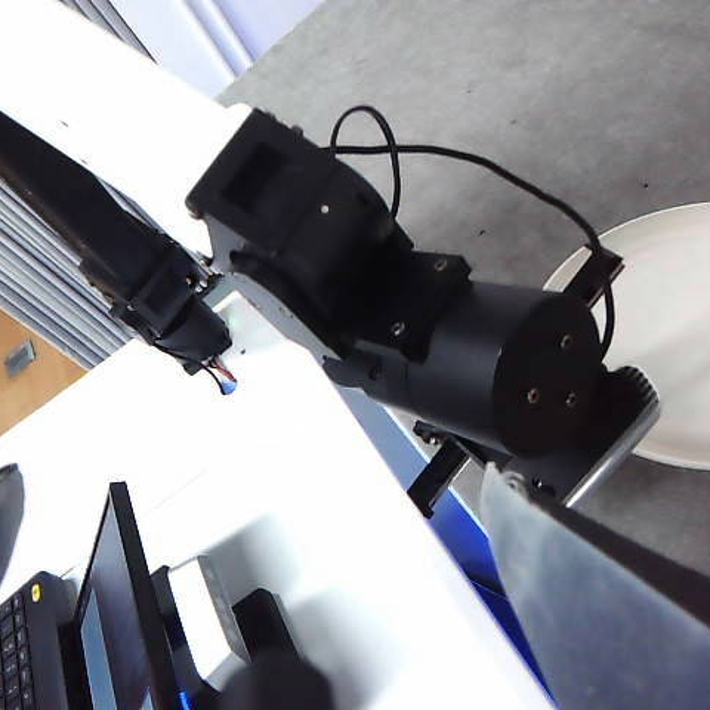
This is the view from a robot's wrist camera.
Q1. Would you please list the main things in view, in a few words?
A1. Robot arms, cable, white table, screen, keyboard

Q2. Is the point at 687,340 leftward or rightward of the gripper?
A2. right

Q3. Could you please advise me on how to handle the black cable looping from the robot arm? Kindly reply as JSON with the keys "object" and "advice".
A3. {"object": "black cable", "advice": "Move it gently without pulling, and keep it clear of the arm's moving joints so it does not snag."}

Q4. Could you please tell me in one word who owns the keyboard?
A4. Unknown

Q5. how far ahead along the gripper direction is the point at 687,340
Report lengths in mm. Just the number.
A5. 287

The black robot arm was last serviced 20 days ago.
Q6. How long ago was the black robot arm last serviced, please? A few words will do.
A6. 20 days ago

